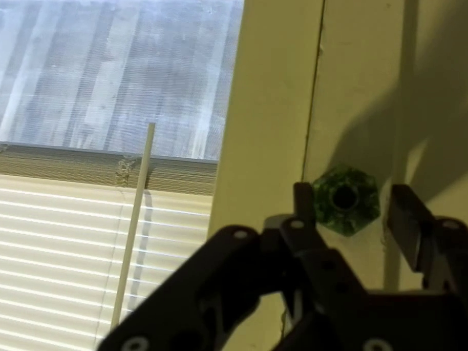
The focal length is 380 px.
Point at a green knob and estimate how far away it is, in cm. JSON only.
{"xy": [346, 191], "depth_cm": 15.1}
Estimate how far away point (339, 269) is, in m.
0.096
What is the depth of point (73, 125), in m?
0.632
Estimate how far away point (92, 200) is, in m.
0.549
